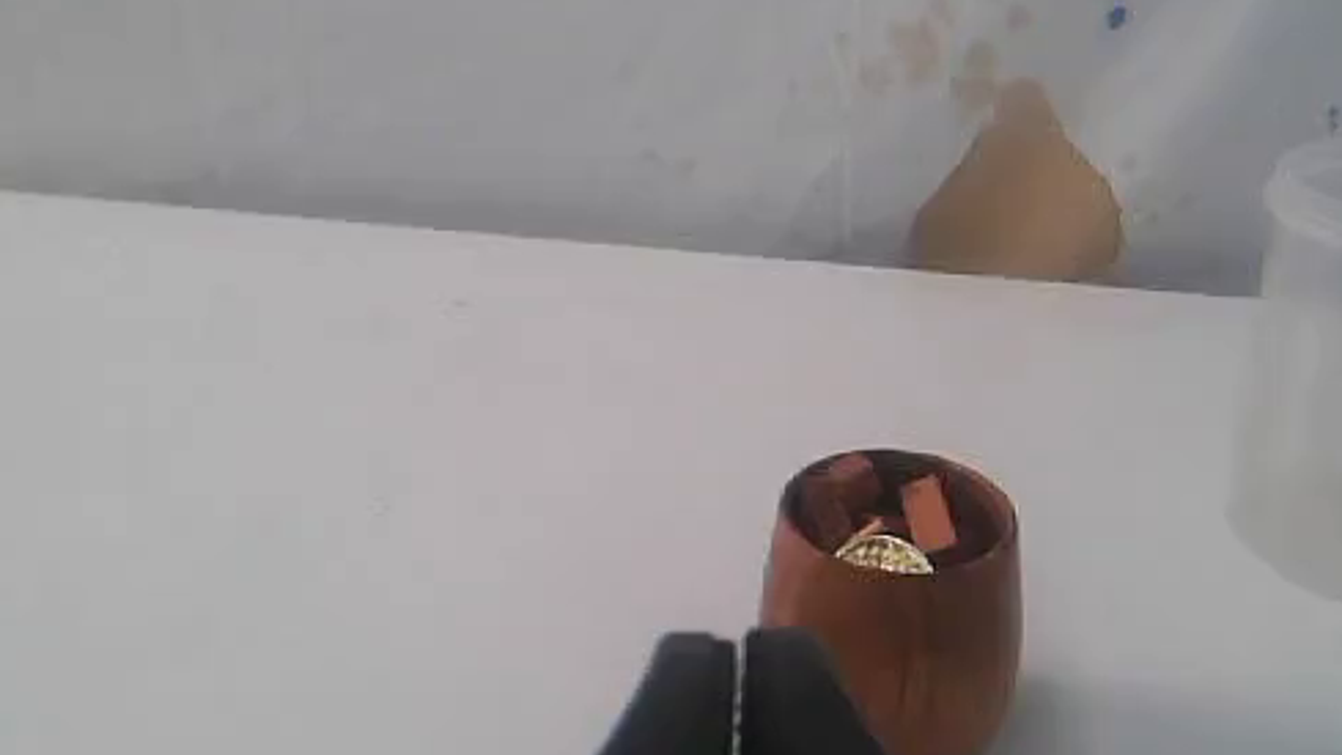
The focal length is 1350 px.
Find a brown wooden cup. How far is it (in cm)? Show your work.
Location: (923, 646)
Edge pixels: (765, 598), (1018, 630)
Apparent size = √((1018 − 765)² + (630 − 598)²) = 255 px
True size ≈ 7.0 cm
Depth = focal length × true size / apparent size = 1350 × 7.0 / 255 = 37.1 cm
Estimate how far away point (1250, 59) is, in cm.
72.6
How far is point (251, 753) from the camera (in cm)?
39.6
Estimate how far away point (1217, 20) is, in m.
0.721
